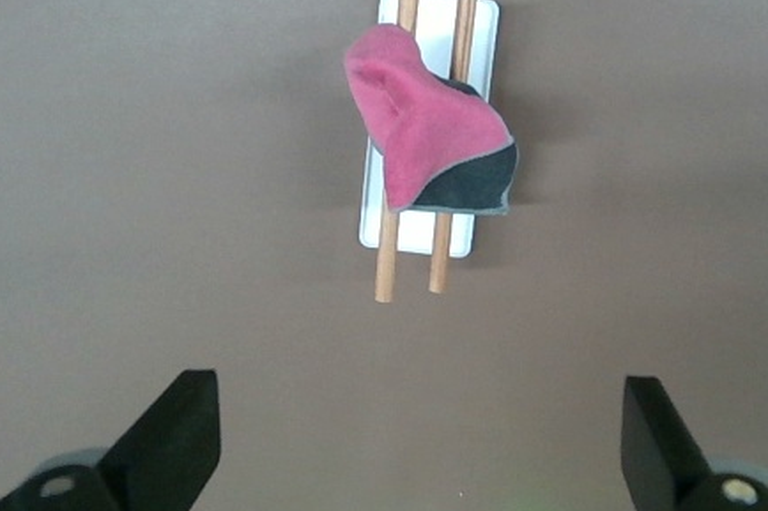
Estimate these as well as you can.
Q1. Determine the vertical component, in the gripper camera image, of the pink cloth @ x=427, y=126's offset from the gripper's pointing line. Say it as you would aloud.
A1. up six centimetres

Q2. Find the distance between the pink cloth and the camera. Say it as you would aloud.
A2. forty-seven centimetres

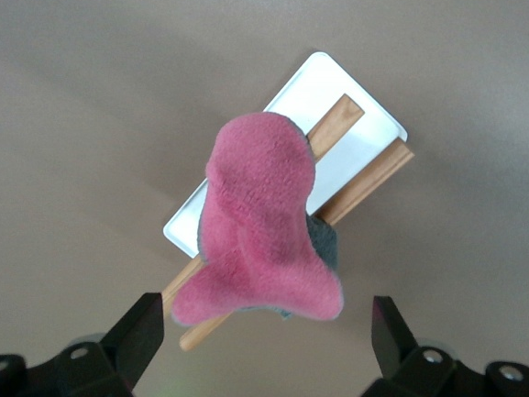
Q3. Determine the vertical component, in the gripper camera image, of the pink cloth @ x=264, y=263's offset from the gripper's pointing line. Say it as you would aloud.
A3. up two centimetres

Q4. Find the distance between the pink cloth and the camera. Say it as you would aloud.
A4. seventeen centimetres

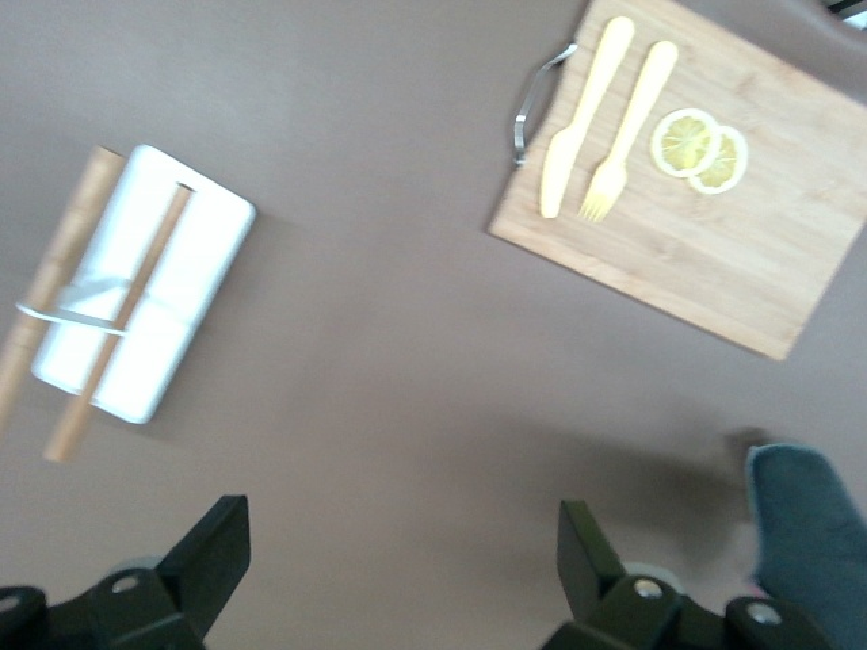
Q5. Determine the vertical component, in the gripper camera image, of the grey cloth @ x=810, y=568's offset from the gripper's pointing line. Say it as you would aloud.
A5. down fifteen centimetres

Q6. Find the distance between the grey cloth and the camera. Say it as you would aloud.
A6. forty-one centimetres

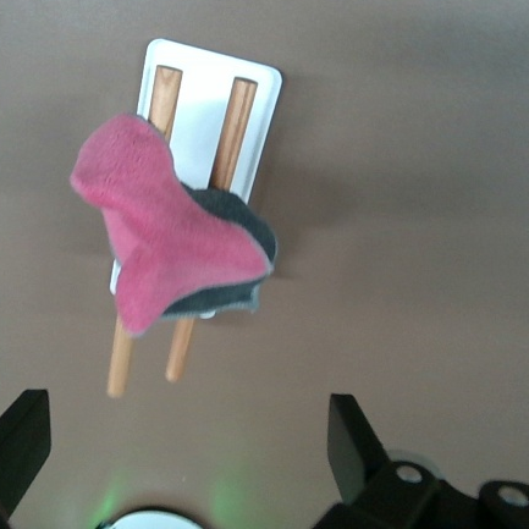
Q7. Determine the vertical component, in the gripper camera image, of the pink cloth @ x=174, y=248's offset from the gripper's pointing line. Say it as you would aloud.
A7. up five centimetres

Q8. Find the distance between the pink cloth and the camera. Say it as you would aloud.
A8. twenty-six centimetres

